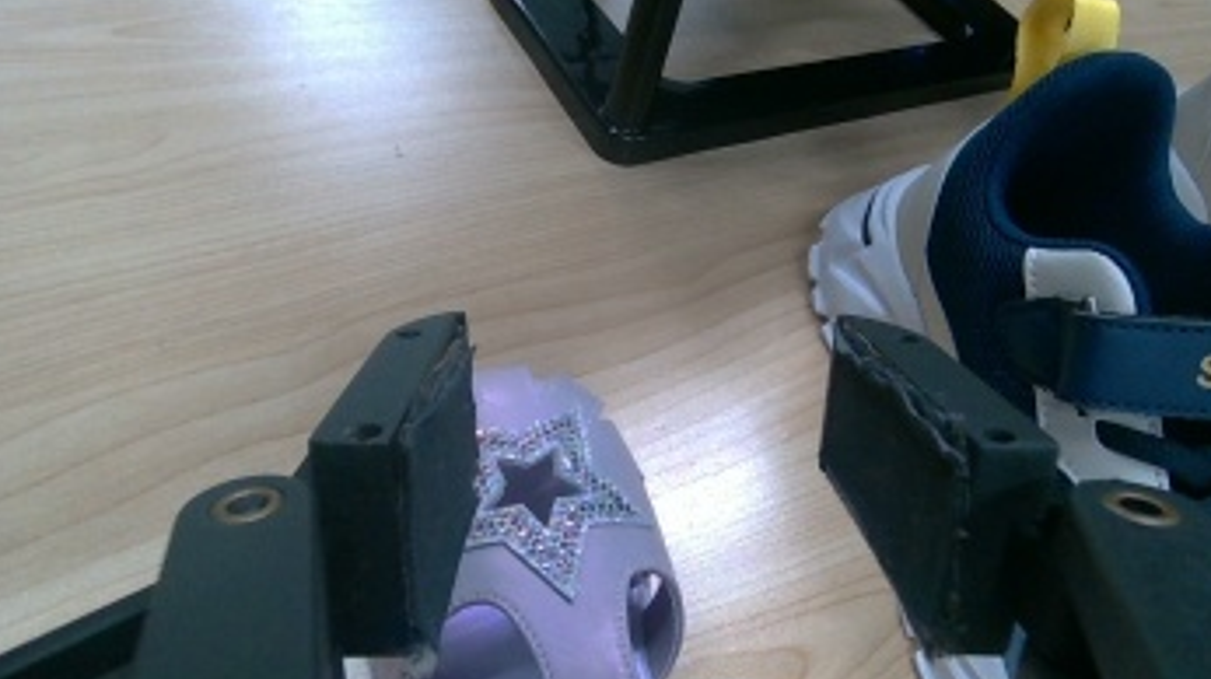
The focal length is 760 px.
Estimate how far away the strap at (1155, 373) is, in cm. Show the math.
Physical size ≈ 2.0 cm
Edges: (1153, 416), (1158, 321)
Size in pixels = √((1158 - 1153)² + (416 - 321)²) = 95 px
Depth = focal length · physical size / size in pixels = 760 · 2.0 / 95 = 16.0 cm
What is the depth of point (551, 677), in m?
0.13
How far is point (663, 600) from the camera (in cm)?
16.6
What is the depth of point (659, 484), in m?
0.22
